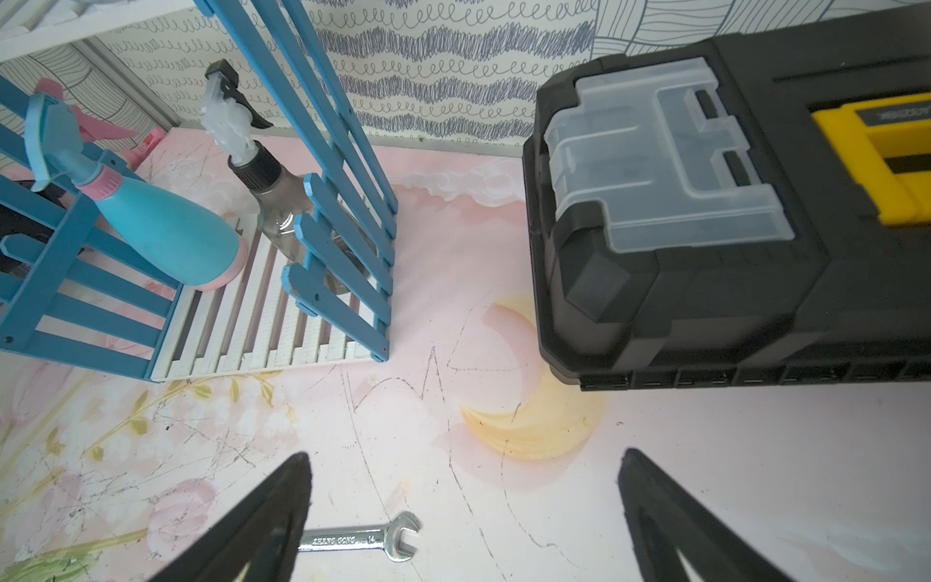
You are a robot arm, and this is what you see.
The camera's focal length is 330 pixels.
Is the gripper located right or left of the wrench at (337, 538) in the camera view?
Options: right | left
right
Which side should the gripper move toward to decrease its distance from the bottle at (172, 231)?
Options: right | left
left
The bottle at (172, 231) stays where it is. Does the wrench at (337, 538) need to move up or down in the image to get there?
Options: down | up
up
